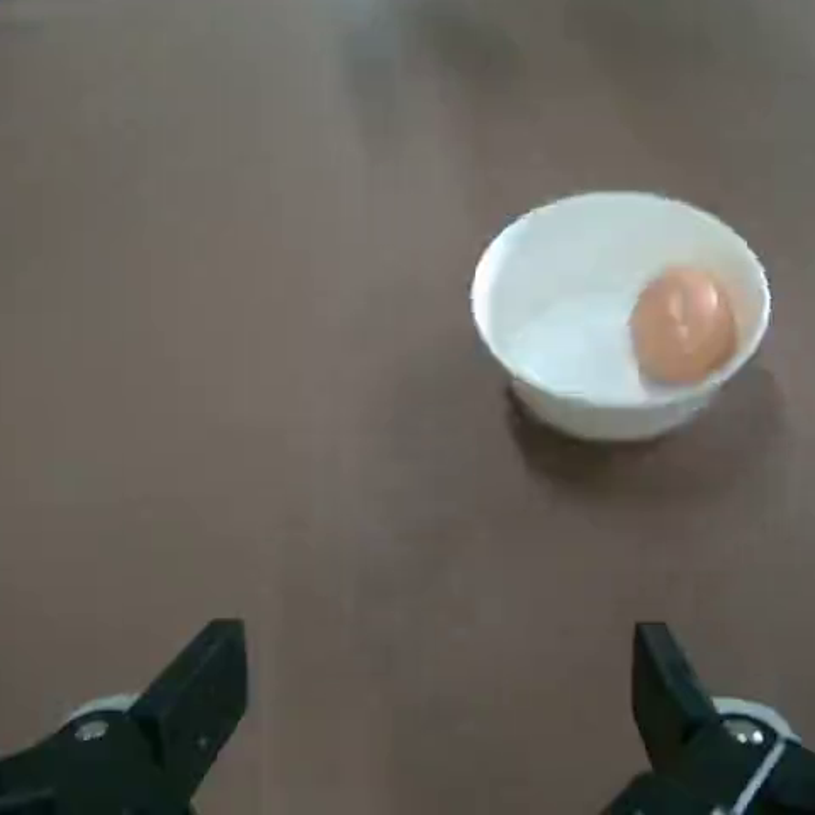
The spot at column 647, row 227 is 0.04m above the table.
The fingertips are 0.09m off the table.
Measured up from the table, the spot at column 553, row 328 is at 0.02m.
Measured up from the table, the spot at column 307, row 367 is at 0.00m.
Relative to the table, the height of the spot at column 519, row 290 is 0.04m.
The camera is 0.25m above the table.
